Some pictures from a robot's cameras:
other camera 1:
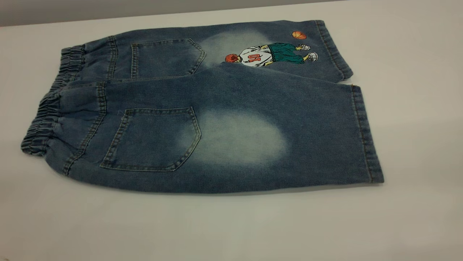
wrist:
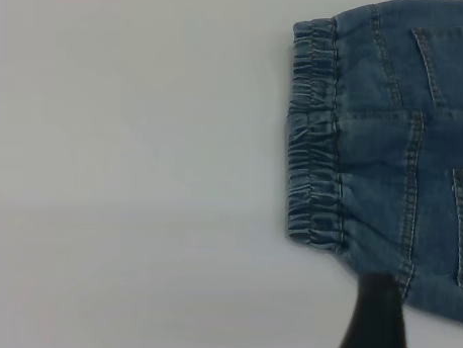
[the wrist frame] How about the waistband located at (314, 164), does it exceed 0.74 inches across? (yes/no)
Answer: Yes.
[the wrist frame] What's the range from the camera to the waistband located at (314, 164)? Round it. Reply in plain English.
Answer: 20 inches or so.
